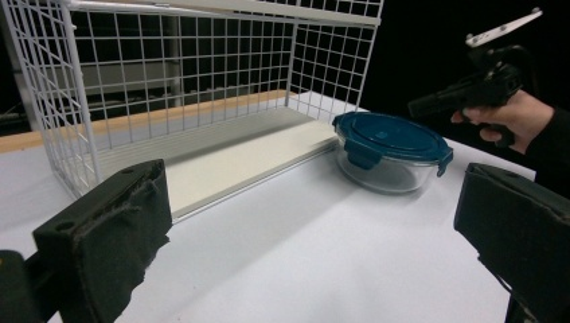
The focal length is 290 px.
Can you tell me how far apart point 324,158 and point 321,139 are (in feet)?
0.13

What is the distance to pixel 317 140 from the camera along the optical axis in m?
0.47

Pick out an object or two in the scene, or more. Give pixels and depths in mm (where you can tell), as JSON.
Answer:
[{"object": "white wire basket", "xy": [188, 67]}, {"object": "dark teal clip-on lid", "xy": [389, 137], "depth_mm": 376}]

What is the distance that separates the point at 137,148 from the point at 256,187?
6.34 inches

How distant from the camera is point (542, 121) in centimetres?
37.8

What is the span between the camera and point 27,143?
0.38 m

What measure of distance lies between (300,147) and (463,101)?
0.24m

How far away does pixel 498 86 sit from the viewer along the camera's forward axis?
37.8 cm

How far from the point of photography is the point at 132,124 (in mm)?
446

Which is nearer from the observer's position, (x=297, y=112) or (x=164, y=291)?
(x=164, y=291)

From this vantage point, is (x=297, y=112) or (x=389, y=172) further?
(x=297, y=112)

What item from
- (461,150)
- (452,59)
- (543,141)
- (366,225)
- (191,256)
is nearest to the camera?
(191,256)

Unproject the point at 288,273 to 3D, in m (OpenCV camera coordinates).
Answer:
(0.003, 0.096, 0.251)

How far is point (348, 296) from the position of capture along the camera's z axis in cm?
23.8

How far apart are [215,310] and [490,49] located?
441 mm

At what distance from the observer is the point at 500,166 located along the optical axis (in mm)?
506

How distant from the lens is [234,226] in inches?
11.54

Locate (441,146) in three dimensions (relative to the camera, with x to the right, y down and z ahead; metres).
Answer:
(0.205, -0.021, 0.380)
